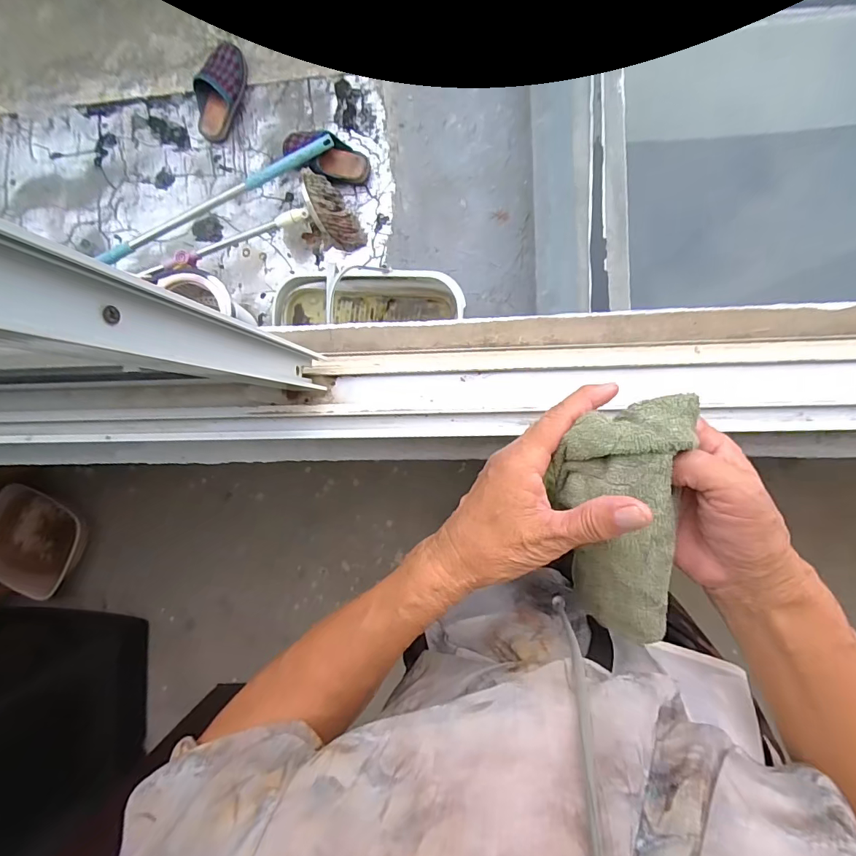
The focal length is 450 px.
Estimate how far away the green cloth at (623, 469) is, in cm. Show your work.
Edges: (681, 393), (640, 644)
Actual size across the view ≈ 15.6 cm
Size in pixels = √((681 - 640)² + (644 - 393)²) = 254 px
Depth = focal length × actual size / size in pixels = 450 × 15.6 / 254 = 27.6 cm
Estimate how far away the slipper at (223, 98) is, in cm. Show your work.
Edges: (232, 43), (204, 138)
Actual size across the view ≈ 29.1 cm
Size in pixels = √((232 - 204)² + (138 - 43)²) = 99 px
Depth = focal length × actual size / size in pixels = 450 × 29.1 / 99 = 132.3 cm
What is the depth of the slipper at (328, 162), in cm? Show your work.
Edges: (289, 134), (368, 181)
Actual size across the view ≈ 26.2 cm
Size in pixels = √((368 - 289)² + (181 - 134)²) = 92 px
Depth = focal length × actual size / size in pixels = 450 × 26.2 / 92 = 128.2 cm
